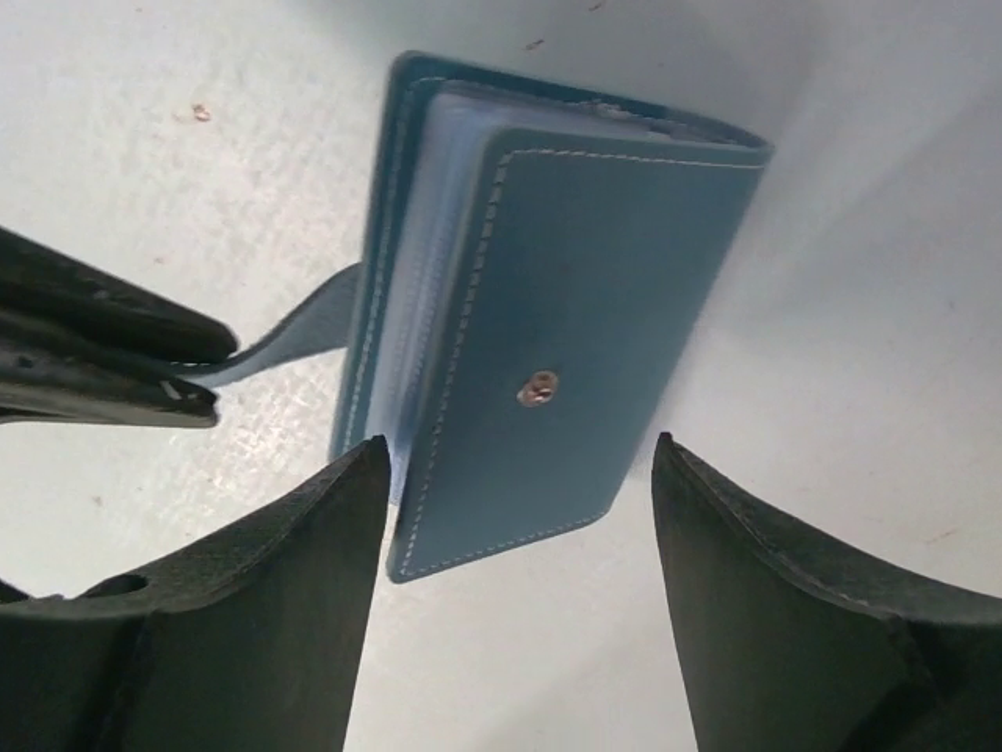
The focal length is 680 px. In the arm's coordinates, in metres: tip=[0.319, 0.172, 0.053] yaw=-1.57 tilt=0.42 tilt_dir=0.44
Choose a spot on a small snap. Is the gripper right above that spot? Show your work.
Small snap: pixel (537, 390)
Spot straight below the gripper: (518, 452)
Offset right in the picture ~ 0.005 m
Offset up in the picture ~ 0.018 m
Picture right, in the arm's axes = (cos(yaw), sin(yaw)) = (cos(-1.57), sin(-1.57)) = (0.001, -1.000)
Picture up, in the arm's axes = (-sin(yaw), cos(yaw)) = (1.000, 0.001)
Move = offset right * picture right + offset up * picture up = 0.005 * (0.001, -1.000) + 0.018 * (1.000, 0.001) = (0.018, -0.005) m
Target = tip + move = (0.319, 0.172) + (0.018, -0.005) = (0.337, 0.167) m
Length of the move = sqrt(0.018**2 + (-0.005)**2) = 0.019 m
Lined up (within 0.02 m)? 0.019 < 0.02, so yes
